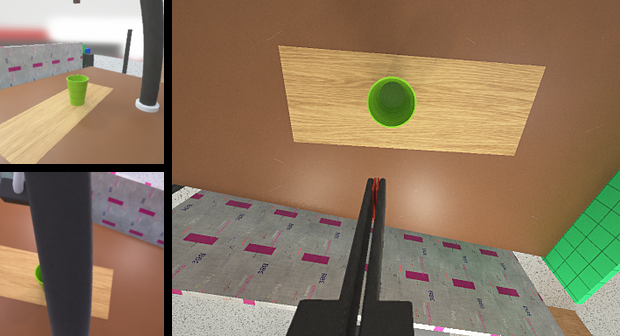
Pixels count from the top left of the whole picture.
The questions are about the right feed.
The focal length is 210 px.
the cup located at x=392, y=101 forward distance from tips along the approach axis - 38.2 centimeters
